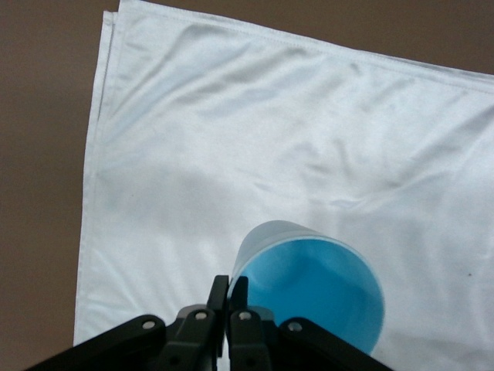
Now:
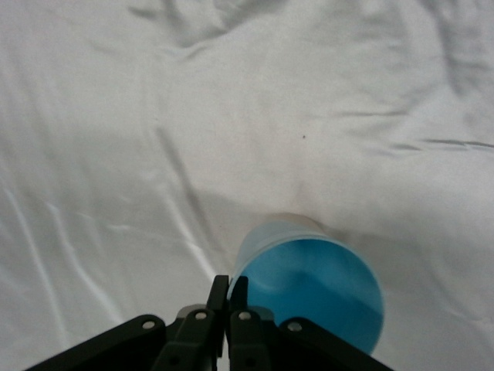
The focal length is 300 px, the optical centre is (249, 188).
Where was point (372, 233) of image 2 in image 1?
out of view
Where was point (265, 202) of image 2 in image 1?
[427, 331]
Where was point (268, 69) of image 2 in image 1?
[439, 215]
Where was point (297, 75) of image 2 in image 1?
[467, 220]
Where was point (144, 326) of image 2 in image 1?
on the gripper
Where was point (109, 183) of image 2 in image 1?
hidden
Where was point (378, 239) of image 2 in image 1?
out of view
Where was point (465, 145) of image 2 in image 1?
out of view
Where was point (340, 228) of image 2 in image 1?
out of view
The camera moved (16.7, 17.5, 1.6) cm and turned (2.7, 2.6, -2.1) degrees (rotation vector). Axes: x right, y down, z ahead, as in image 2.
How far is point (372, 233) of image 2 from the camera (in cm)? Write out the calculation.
Same point in image 1: out of view, so can't triangulate
Depth ~ 33.2 cm
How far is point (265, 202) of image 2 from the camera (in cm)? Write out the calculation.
Same point in image 1: (427, 331)
Lens distortion: small
Corrected for the turn = (427, 331) rotated by (-2.7, -2.6, 2.1) degrees = (408, 351)
Shift in y = 351 - 202 = 149 px
Pixels from centre = 351 - 188 = 163 px
Depth = (focal length * move down - pixels from centre * move ahead) / shift = (300 * 17.5 - 163 * 1.6) / 149 = (5250 - 260.8) / 149 = 4989.2 / 149 = 33.5 cm
